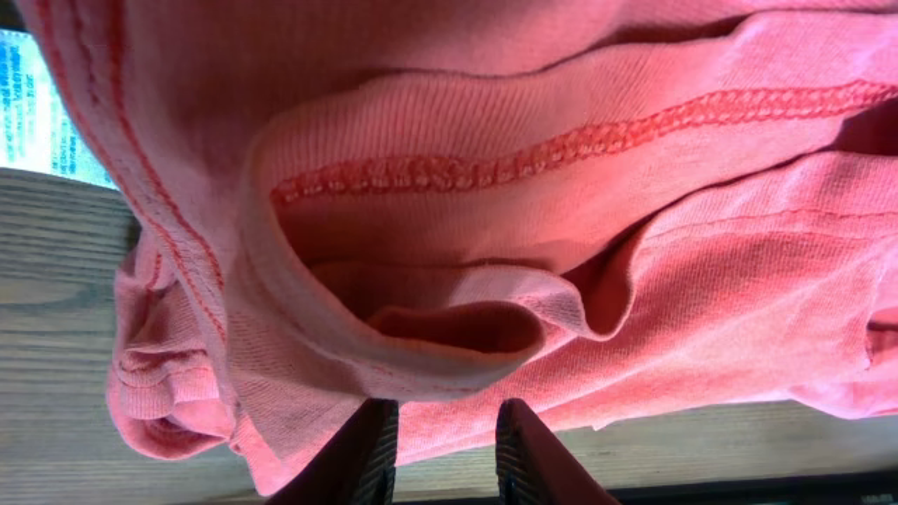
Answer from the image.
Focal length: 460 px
Distance and direction, both horizontal and vertical, from the gripper's aim to the white tag?
A. right by 81 millimeters; up by 52 millimeters
B. left by 81 millimeters; up by 52 millimeters
C. left by 81 millimeters; down by 52 millimeters
D. right by 81 millimeters; down by 52 millimeters

B

Operator check: the red cloth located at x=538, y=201 left or right of TCP?
A. right
B. left

A

Along the hand's up/down axis, how far is the red cloth from the gripper's pointing line?
A. down by 40 millimeters
B. up by 40 millimeters

B

